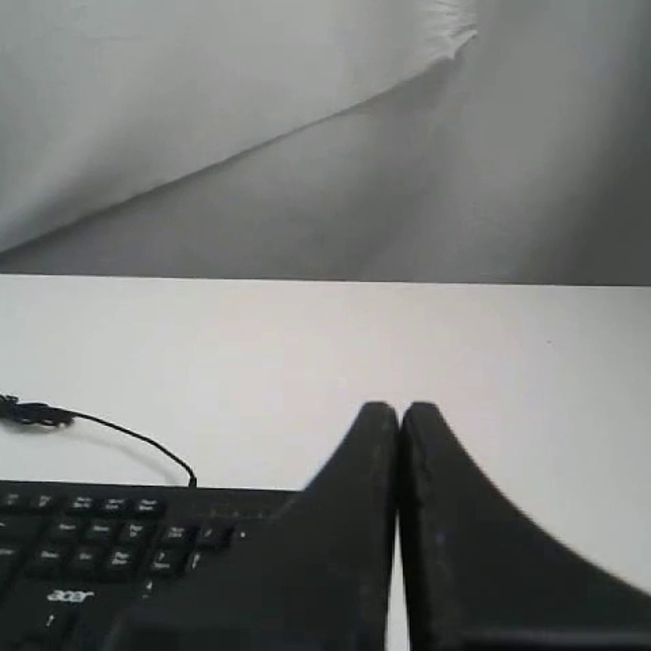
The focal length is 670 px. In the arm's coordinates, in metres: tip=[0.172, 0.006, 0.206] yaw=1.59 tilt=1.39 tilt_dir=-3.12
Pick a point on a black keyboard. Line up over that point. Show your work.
Black keyboard: at (56, 556)
Where the gripper would land: below the image
Error right in the image ≈ -0.180 m
Error up in the image ≈ 0.159 m
Image right, in the arm's axes = (cos(yaw), sin(yaw)) = (cos(1.59), sin(1.59)) = (-0.019, 1.000)
Image up, in the arm's axes = (-sin(yaw), cos(yaw)) = (-1.000, -0.019)
Move = error right × image right + error up × image up = -0.180 × (-0.019, 1.000) + 0.159 × (-1.000, -0.019) = (-0.156, -0.183) m
Goal = tip + move = (0.172, 0.006) + (-0.156, -0.183) = (0.016, -0.177) m
Length of the move = √((-0.156)² + (-0.183)²) = 0.240 m
Already lined up (within 0.02 m)? 0.240 ≥ 0.02, so no
